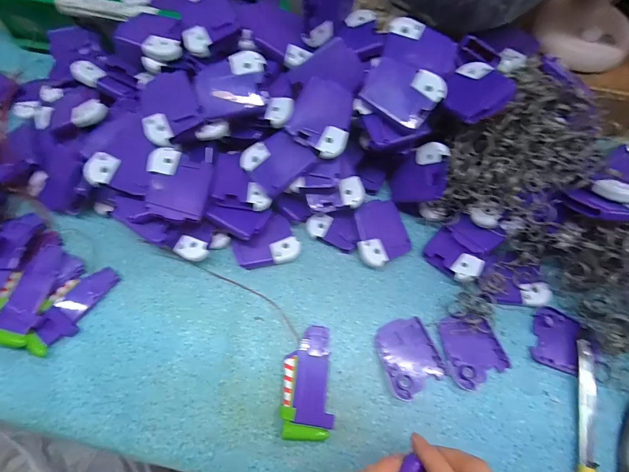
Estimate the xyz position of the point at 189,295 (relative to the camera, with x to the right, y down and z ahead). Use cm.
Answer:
(-11.9, 5.7, 31.7)

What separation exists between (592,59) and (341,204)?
28.9 cm

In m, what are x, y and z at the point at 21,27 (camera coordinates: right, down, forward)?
(-0.338, -0.241, 0.384)

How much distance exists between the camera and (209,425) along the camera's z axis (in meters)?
0.28

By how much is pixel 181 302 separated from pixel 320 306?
133mm

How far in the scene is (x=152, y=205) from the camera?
0.27 metres

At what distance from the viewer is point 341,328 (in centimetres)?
30.9

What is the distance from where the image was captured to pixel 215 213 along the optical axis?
0.30m

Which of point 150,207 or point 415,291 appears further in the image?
point 415,291

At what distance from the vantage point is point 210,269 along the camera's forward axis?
324mm

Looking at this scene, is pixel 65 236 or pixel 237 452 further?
pixel 65 236

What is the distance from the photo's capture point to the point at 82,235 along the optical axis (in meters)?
0.33

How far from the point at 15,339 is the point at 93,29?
331 mm

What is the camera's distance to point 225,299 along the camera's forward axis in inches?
12.44

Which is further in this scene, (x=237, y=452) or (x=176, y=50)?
(x=176, y=50)

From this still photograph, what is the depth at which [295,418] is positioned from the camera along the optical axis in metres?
0.27

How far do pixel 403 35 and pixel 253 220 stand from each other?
214 millimetres

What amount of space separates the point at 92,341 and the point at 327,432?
220 mm

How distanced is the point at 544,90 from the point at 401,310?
0.743 ft

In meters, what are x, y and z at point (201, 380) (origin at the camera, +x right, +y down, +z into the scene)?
(-0.098, 0.125, 0.289)

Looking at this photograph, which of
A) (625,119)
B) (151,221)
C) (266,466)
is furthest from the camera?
(625,119)

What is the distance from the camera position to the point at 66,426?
27.0 cm

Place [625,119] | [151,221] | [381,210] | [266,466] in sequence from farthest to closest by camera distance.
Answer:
1. [625,119]
2. [381,210]
3. [151,221]
4. [266,466]
